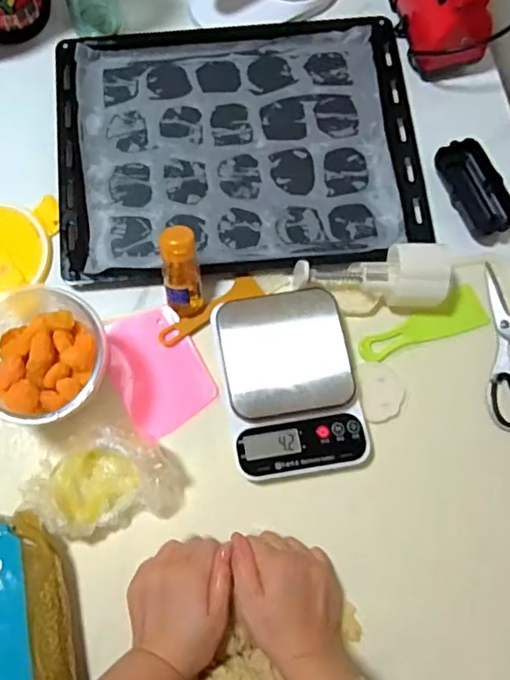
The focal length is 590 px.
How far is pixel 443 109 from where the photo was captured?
72.2 cm

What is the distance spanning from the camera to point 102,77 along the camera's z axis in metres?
0.68

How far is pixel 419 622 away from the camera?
0.58 meters

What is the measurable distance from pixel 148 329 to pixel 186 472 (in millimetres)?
153

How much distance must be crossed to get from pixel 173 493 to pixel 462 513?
0.28 metres

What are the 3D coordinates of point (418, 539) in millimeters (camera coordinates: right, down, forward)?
(156, 193, 599)

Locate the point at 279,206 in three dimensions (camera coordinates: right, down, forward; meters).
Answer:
(0.025, -0.148, 0.666)

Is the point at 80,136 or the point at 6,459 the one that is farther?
the point at 80,136

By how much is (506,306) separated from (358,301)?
0.16 metres

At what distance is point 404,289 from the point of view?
60.5 centimetres

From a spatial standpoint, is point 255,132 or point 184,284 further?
point 255,132

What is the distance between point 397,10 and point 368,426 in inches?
19.40

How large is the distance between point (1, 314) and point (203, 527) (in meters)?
0.28

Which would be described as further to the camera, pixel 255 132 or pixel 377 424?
pixel 255 132

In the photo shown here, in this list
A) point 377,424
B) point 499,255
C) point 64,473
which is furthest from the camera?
point 499,255

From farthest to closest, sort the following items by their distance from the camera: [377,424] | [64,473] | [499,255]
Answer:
[499,255]
[377,424]
[64,473]

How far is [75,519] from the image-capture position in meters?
0.53

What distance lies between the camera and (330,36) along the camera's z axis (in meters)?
0.72

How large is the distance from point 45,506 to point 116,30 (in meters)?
0.56

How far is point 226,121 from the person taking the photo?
0.68 meters

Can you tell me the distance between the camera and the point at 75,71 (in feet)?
2.17

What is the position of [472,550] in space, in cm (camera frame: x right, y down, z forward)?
(20.5, 20.3, 60.1)

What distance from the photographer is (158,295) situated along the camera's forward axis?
2.048ft
